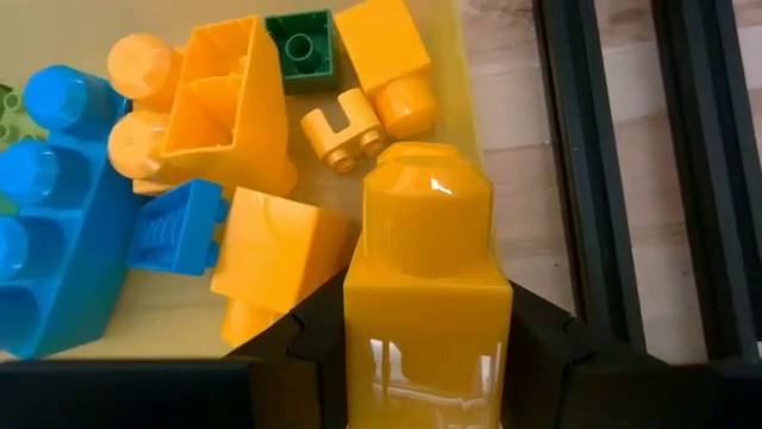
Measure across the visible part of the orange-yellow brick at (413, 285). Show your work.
Real size ≈ 3.2 cm
Edges: (343, 285), (510, 285)
Size in pixels = 510 − 343 = 167 px
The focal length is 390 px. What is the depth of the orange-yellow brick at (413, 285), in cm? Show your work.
Distance from the camera = focal length × real size ÷ size in pixels = 390 × 3.2 ÷ 167 = 7.5 cm
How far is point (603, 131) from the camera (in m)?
0.166
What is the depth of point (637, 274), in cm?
18.0
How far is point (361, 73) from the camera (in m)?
0.164
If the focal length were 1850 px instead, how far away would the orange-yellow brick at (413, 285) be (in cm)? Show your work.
Distance from the camera = focal length × real size ÷ size in pixels = 1850 × 3.2 ÷ 167 = 35.4 cm
